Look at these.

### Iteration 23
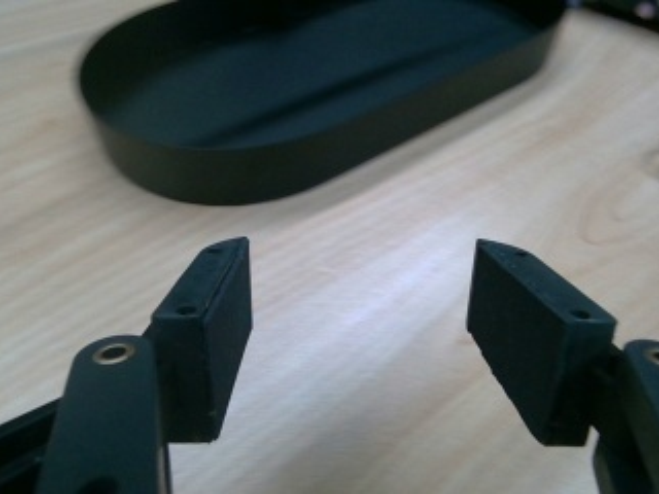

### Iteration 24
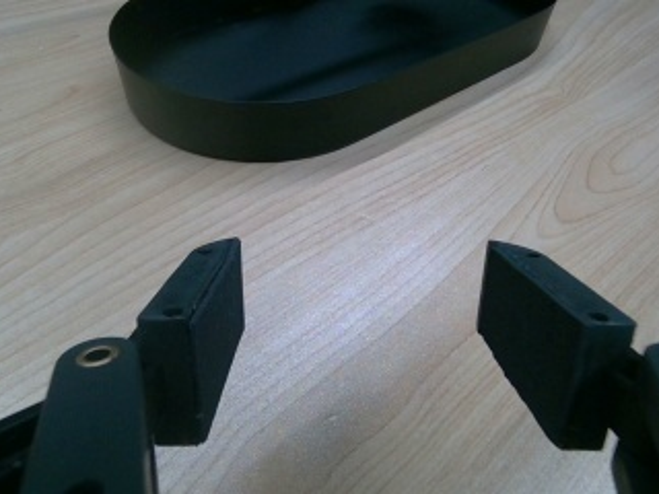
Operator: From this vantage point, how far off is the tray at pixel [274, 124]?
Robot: approx. 19.1 centimeters
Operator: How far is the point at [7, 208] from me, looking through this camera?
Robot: approx. 17.6 centimeters
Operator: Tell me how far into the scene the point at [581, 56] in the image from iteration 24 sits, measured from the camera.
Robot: approx. 29.4 centimeters
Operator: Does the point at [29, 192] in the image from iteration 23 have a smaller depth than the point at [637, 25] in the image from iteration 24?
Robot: yes
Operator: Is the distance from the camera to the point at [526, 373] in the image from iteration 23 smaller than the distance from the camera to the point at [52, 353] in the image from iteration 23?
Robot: yes
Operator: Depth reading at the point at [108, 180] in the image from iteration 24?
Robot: approx. 19.1 centimeters
